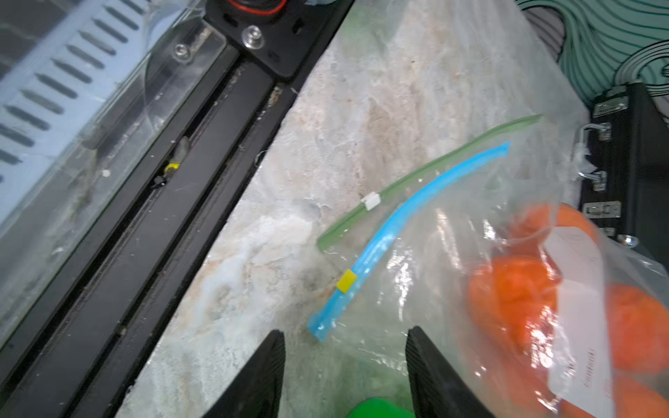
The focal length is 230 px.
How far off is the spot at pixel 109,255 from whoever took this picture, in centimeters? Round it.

14 centimeters

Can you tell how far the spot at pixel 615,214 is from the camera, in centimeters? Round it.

36 centimeters

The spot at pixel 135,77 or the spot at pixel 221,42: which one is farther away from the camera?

the spot at pixel 221,42

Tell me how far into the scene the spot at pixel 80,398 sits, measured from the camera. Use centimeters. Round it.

13 centimeters

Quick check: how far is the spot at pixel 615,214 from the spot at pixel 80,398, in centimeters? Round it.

62 centimeters

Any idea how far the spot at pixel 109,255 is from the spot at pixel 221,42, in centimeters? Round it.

16 centimeters

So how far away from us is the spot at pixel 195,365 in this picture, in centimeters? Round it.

16 centimeters

